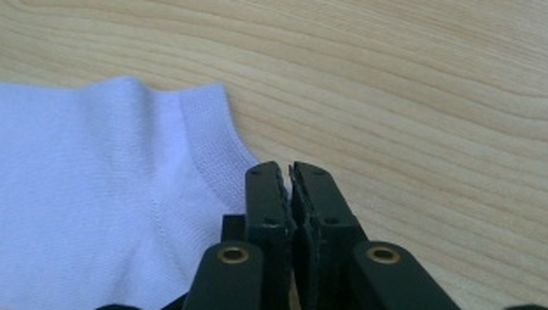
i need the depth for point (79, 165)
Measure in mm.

Roughly 126 millimetres from the viewpoint.

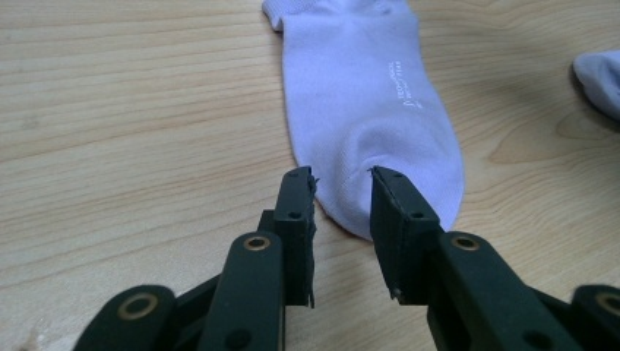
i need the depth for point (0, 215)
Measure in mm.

Roughly 103 millimetres from the viewpoint.

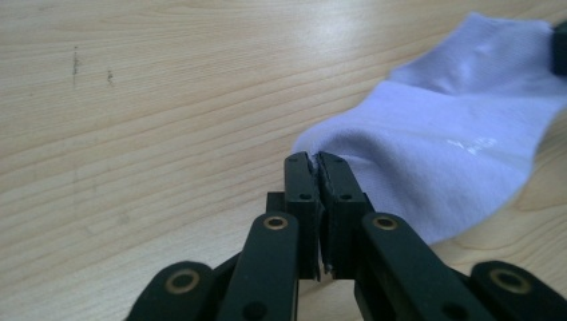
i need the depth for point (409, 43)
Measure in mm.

Roughly 220 millimetres from the viewpoint.

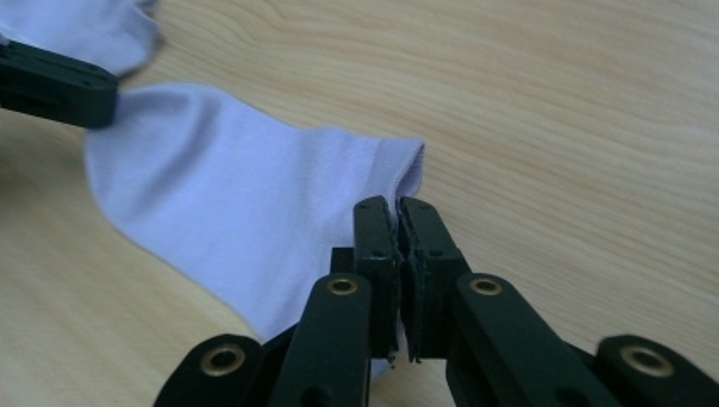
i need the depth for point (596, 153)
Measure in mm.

Roughly 158 millimetres from the viewpoint.

